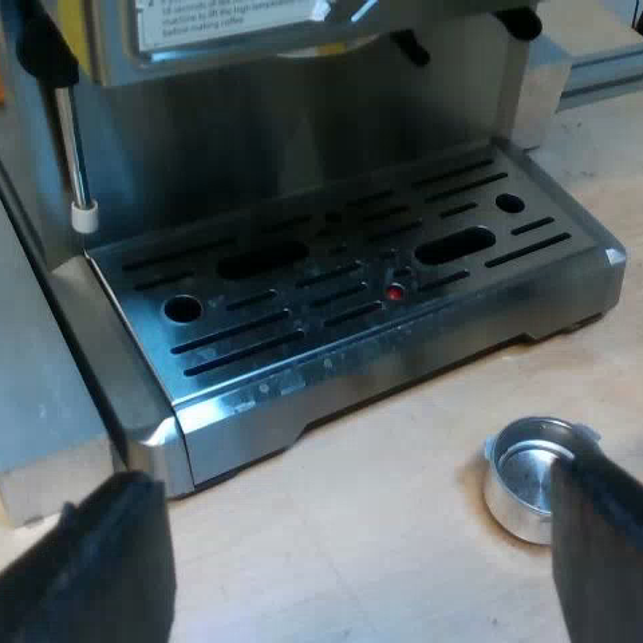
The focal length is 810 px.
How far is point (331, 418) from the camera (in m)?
0.46
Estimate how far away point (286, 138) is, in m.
0.46
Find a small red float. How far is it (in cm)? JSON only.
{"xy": [395, 290], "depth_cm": 45.7}
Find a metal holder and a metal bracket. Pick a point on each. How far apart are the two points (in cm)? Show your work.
Metal holder: at (528, 473), depth ~ 42.8 cm
Metal bracket: at (638, 67), depth ~ 71.1 cm
Difference in the image plane ~ 34.5 cm
Depth difference = 71.1 - 42.8 = 28.3 cm
Distance = sqrt(difference in the image plane**2 + depth difference**2) = sqrt(34.5**2 + 28.3**2) = 44.6 cm
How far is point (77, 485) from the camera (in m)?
0.39
